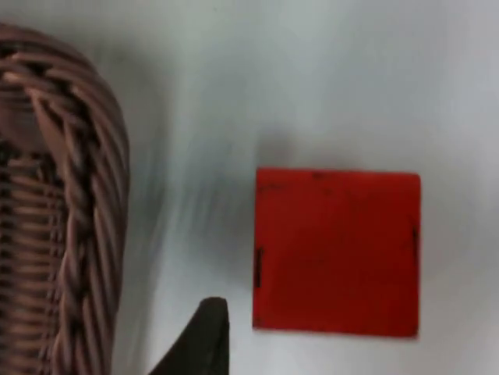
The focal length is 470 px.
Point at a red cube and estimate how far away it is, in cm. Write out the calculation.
Position in the image: (337, 232)
Edges: (255, 250), (418, 255)
Size in pixels = √((418 - 255)² + (255 - 250)²) = 163 px
Physical size ≈ 4.8 cm
Distance from the camera = focal length × physical size / size in pixels = 470 × 4.8 / 163 = 13.8 cm
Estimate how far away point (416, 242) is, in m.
0.140
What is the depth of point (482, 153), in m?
0.190
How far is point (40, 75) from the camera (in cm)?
12.9
